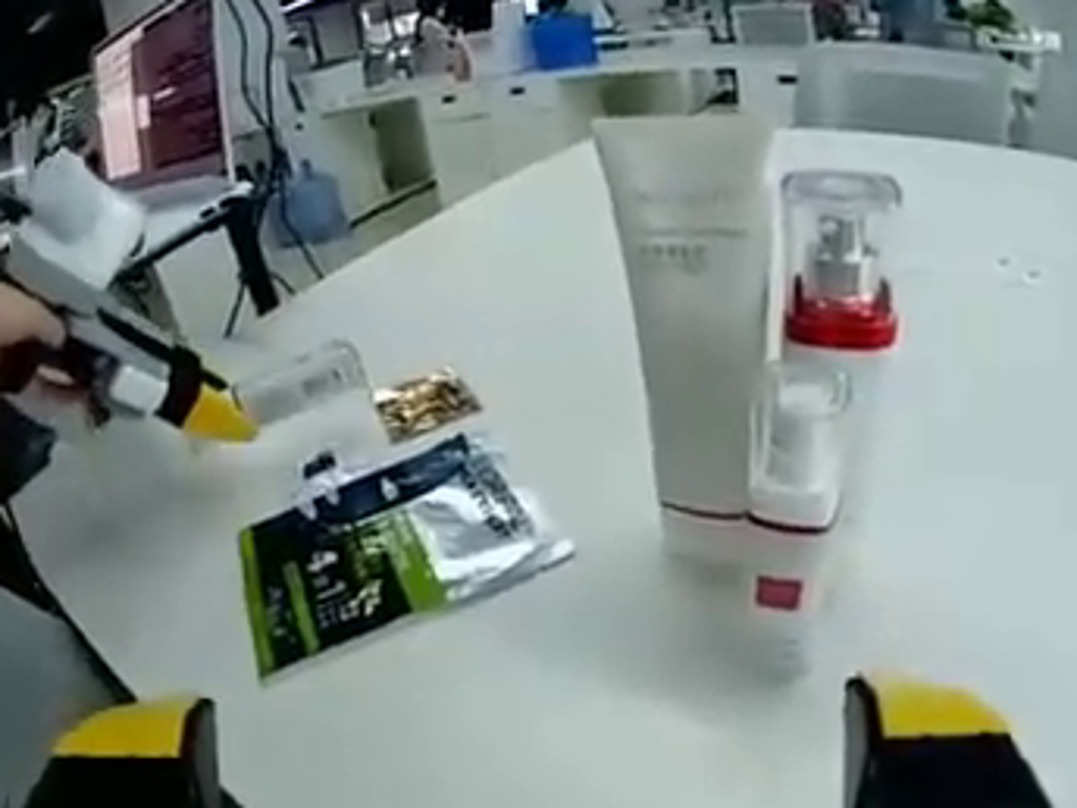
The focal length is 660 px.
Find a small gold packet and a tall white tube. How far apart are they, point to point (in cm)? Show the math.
Small gold packet: at (427, 402), depth ≈ 43.9 cm
Tall white tube: at (687, 299), depth ≈ 21.5 cm
Gap in the image plane ≈ 12.6 cm
Depth gap = 43.9 − 21.5 = 22.4 cm
Total distance = √(gap in the image plane² + depth gap²) = √(12.6² + 22.4²) = 25.7 cm
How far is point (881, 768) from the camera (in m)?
0.073
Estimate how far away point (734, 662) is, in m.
0.233
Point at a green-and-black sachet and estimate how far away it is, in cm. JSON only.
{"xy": [386, 549], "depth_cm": 32.0}
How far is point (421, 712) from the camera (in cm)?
23.9
